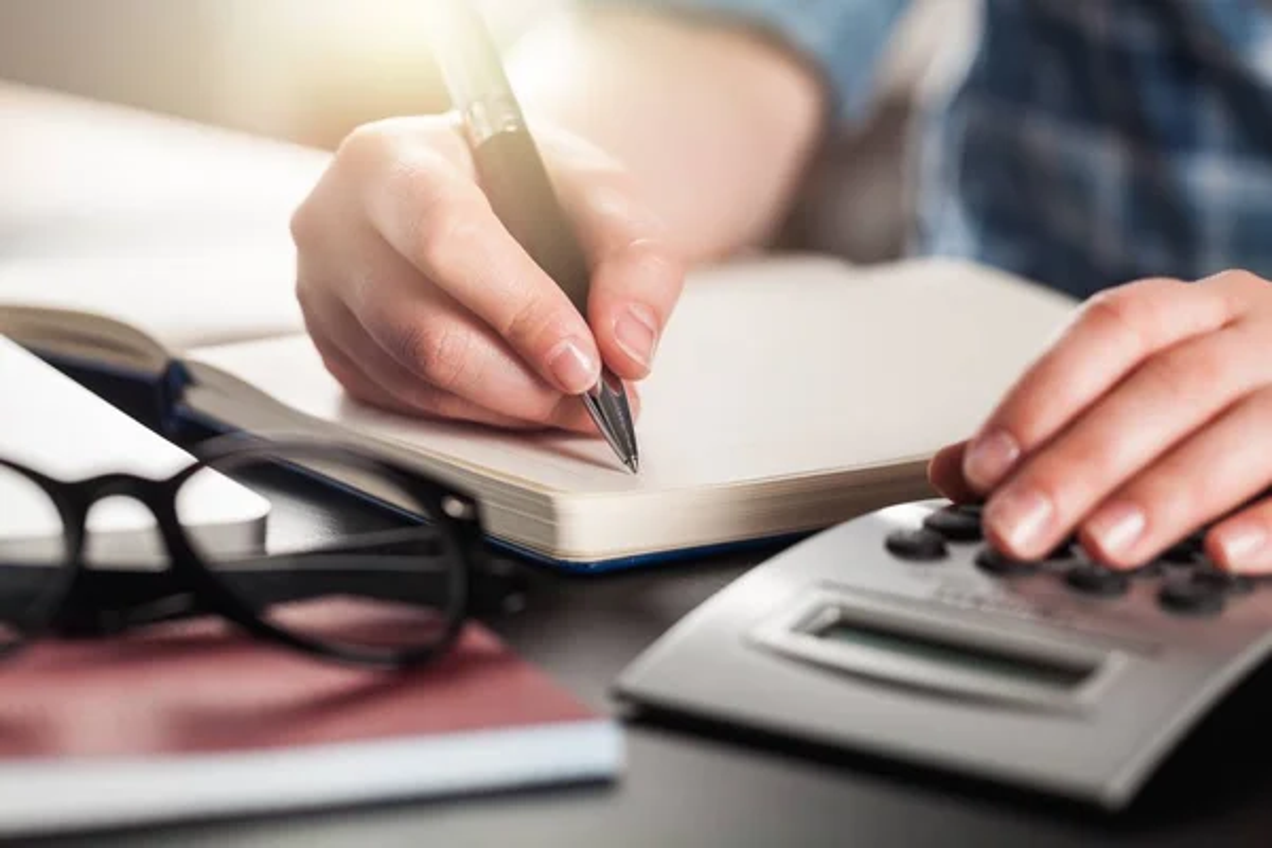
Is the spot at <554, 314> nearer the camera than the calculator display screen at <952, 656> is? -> no
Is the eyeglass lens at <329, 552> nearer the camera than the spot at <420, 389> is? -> yes
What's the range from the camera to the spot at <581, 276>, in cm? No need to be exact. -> ~54 cm
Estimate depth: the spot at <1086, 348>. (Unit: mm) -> ~472 mm
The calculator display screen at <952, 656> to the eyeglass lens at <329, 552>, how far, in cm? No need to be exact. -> ~11 cm
